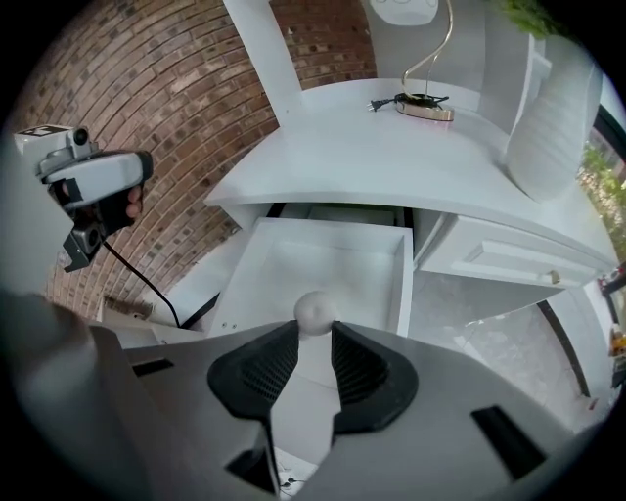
camera proximity the small white ball at (315, 312) vs the open white desk drawer at (403, 280): The small white ball.
the small white ball at (315, 312) grasp width: 3.3 centimetres.
measured distance the small white ball at (315, 312) to the open white desk drawer at (403, 280): 15.8 centimetres.
